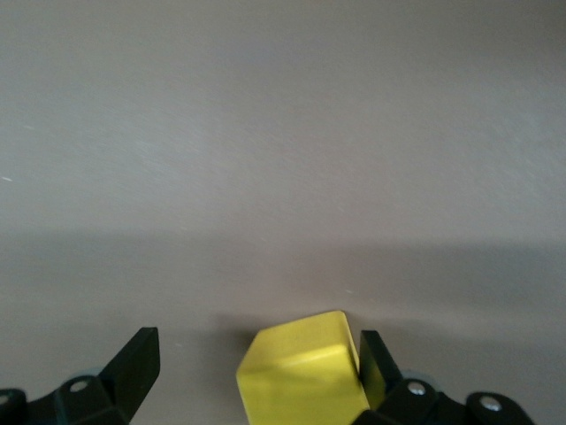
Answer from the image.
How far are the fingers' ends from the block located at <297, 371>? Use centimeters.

About 2.8 centimeters.

